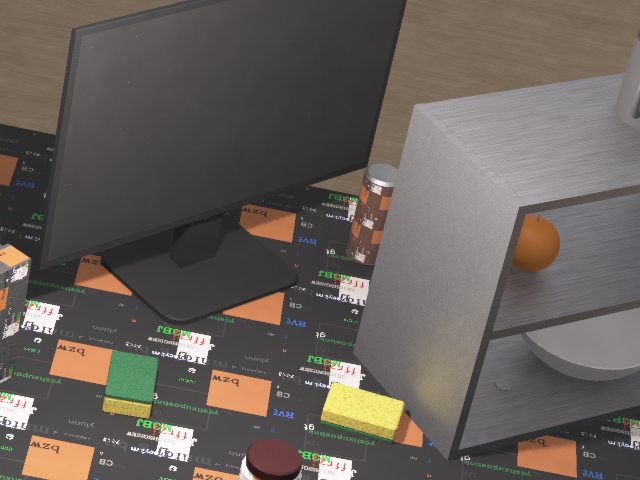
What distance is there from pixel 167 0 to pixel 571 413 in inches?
90.72

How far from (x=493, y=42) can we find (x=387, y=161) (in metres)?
0.609

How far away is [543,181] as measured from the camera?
277.4 cm

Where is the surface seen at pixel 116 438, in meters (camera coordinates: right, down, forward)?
(-0.238, 0.232, 2.837)

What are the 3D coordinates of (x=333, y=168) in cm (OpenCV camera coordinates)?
(1.8, -9.5, 321.6)

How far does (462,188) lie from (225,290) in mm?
433

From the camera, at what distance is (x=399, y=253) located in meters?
2.939

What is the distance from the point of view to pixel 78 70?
278.2 centimetres

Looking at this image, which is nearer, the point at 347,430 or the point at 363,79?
the point at 347,430

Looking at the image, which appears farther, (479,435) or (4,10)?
(4,10)

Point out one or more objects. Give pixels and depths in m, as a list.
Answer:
- can [371,213]: 3.183 m
- monitor [208,138]: 3.007 m

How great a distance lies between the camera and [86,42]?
276.6cm

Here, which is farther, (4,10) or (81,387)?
(4,10)

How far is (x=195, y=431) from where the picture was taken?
2.876 m

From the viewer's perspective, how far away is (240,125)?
119.49 inches

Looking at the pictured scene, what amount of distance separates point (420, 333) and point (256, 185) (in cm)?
33.6

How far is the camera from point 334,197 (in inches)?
132.17

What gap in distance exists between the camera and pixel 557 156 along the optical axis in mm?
2827
